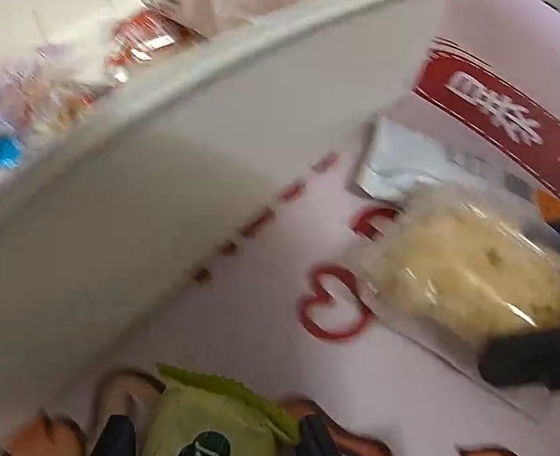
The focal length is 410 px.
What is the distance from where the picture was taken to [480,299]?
0.112 meters

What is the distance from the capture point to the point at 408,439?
0.120m

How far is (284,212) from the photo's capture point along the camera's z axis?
0.168 m

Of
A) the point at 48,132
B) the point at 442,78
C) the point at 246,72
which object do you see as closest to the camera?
the point at 246,72

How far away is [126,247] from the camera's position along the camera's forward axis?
9.3 centimetres

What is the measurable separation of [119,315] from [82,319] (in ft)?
0.062

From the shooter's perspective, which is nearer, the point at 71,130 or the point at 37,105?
the point at 71,130

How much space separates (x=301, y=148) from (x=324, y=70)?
35 mm

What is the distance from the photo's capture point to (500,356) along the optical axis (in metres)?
0.107

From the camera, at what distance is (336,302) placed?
0.147 m

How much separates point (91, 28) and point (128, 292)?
24.5 centimetres

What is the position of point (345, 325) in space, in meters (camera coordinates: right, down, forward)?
(0.024, 0.034, 0.142)

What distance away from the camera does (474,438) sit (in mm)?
122

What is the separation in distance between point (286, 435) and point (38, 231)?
0.087 meters

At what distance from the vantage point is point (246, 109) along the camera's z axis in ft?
0.321

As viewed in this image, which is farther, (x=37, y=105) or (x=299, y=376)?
(x=37, y=105)

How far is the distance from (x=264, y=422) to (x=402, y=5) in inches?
5.86

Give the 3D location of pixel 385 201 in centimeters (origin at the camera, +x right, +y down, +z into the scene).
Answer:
(4.7, -1.3, 17.7)

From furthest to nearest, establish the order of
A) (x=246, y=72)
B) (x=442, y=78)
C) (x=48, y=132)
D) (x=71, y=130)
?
(x=442, y=78) > (x=48, y=132) > (x=246, y=72) > (x=71, y=130)

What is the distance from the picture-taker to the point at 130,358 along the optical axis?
0.127m

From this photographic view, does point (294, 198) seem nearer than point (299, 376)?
No

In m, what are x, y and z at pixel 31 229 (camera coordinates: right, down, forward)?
(-0.043, -0.002, 0.062)

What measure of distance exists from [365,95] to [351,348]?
10.3 centimetres
